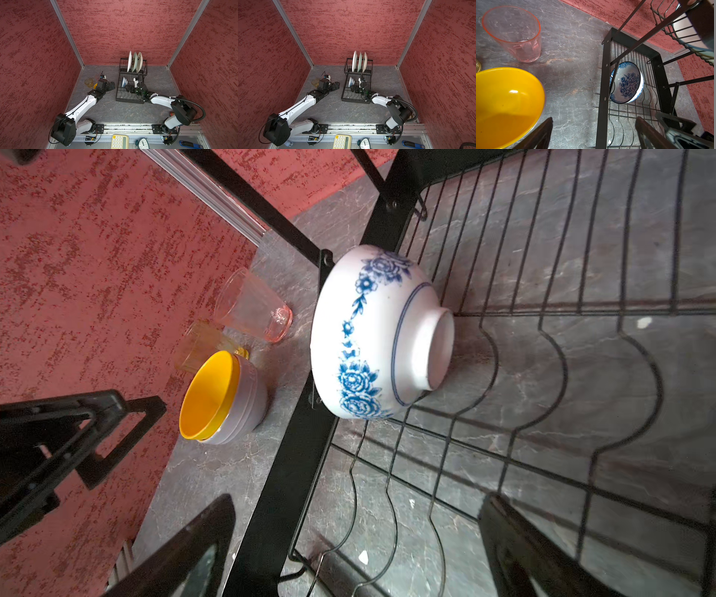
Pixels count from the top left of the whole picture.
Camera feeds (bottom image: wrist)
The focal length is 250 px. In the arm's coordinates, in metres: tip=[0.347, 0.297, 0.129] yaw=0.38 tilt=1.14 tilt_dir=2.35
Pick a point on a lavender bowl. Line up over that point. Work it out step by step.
Lavender bowl: pixel (251, 401)
Where the gripper would land: (458, 515)
Error right in the image ≈ -0.216 m
Error up in the image ≈ 0.121 m
Image right, in the arm's axes = (cos(yaw), sin(yaw)) = (cos(0.38), sin(0.38)) = (0.929, 0.371)
Image up, in the arm's axes = (-sin(yaw), cos(yaw)) = (-0.371, 0.929)
Move = error right × image right + error up × image up = -0.216 × (0.929, 0.371) + 0.121 × (-0.371, 0.929) = (-0.246, 0.032) m
Goal = tip + move = (0.347, 0.297) + (-0.246, 0.032) = (0.101, 0.329) m
Distance to move = √((-0.246)² + 0.032²) = 0.248 m
Already lined up (within 0.02 m)? 0.248 ≥ 0.02, so no
